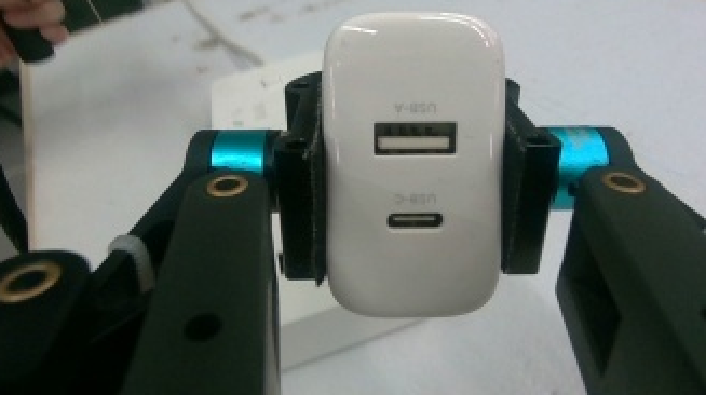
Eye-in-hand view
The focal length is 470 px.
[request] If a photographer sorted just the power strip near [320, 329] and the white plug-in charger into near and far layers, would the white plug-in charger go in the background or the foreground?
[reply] the foreground
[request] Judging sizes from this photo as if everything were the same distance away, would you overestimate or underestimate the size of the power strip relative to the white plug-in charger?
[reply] underestimate
